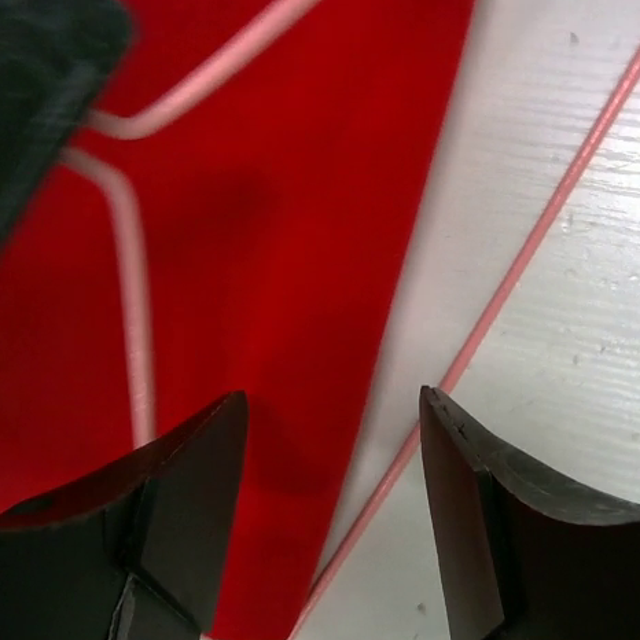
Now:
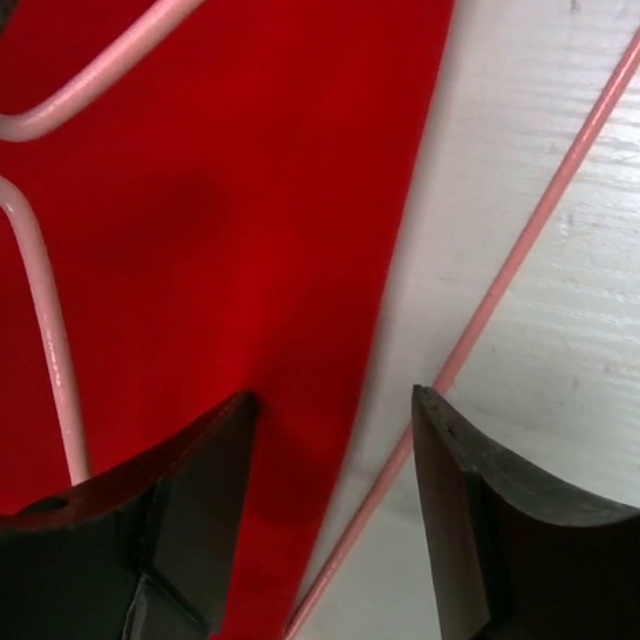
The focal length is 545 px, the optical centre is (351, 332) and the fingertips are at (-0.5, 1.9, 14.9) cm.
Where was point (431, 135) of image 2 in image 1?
[449, 146]
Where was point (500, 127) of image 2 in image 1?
[509, 139]
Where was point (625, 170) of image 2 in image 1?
[617, 177]
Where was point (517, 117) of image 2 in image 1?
[524, 131]
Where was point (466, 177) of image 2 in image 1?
[479, 182]
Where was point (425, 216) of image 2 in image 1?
[443, 216]
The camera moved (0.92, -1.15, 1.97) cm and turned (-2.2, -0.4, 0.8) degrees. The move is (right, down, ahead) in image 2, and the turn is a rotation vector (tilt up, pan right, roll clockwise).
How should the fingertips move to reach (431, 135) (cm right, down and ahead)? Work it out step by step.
Same point in image 1: (449, 146)
Lens distortion: small, but the shift is too small to rely on once the turn is undone
Depth by eye ≈ 15.0 cm
Right of the camera = (x - centre x) * depth / focal length = (431 - 351) * 15.0 / 545 = 2.2 cm
Down from the camera = (y - centre y) * depth / focal length = (135 - 332) * 15.0 / 545 = -5.4 cm
From the fingertips = (right, down, depth) - fingertips = (2.2, -5.4, 15.0) - (-0.5, 1.9, 14.9) = (2.7, -7.3, 0.1) cm
Between the fingers? no
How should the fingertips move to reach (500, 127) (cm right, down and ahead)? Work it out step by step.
Same point in image 1: (509, 139)
Lens distortion: small, but the shift is too small to rely on once the turn is undone
Depth by eye ≈ 14.3 cm
Right of the camera = (x - centre x) * depth / focal length = (500 - 351) * 14.3 / 545 = 3.9 cm
Down from the camera = (y - centre y) * depth / focal length = (127 - 332) * 14.3 / 545 = -5.4 cm
From the fingertips = (right, down, depth) - fingertips = (3.9, -5.4, 14.3) - (-0.5, 1.9, 14.9) = (4.4, -7.3, -0.6) cm
Between the fingers? no
